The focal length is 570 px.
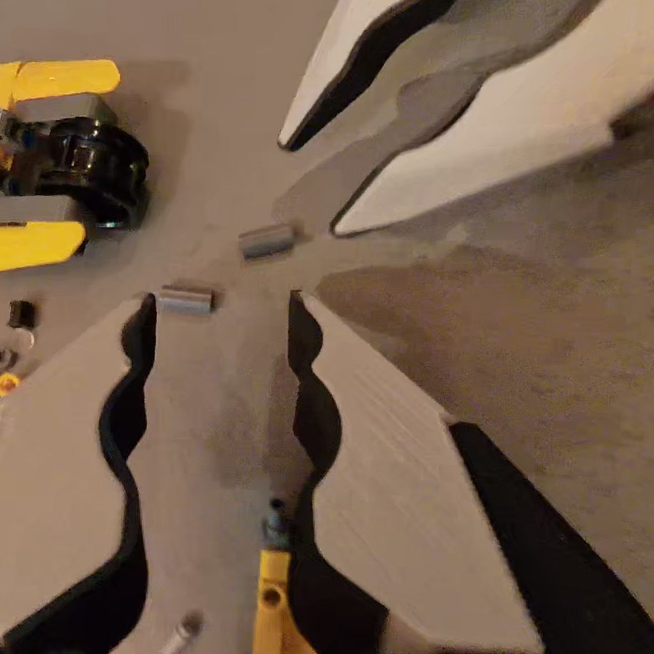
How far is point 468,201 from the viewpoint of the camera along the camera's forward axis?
19.0cm

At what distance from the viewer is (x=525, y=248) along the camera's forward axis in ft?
0.614

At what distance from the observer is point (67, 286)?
17.3 cm

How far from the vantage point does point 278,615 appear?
0.149m

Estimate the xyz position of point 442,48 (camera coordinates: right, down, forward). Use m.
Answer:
(0.034, -0.089, 0.202)

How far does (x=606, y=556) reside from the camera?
0.167 meters

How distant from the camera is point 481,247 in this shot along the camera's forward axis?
0.611 feet

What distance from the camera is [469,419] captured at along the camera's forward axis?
17.3 cm

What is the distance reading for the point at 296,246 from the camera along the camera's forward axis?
0.182 metres

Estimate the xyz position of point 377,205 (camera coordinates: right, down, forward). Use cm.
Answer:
(1.1, -3.0, 15.1)

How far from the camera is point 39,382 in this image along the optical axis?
9.4cm
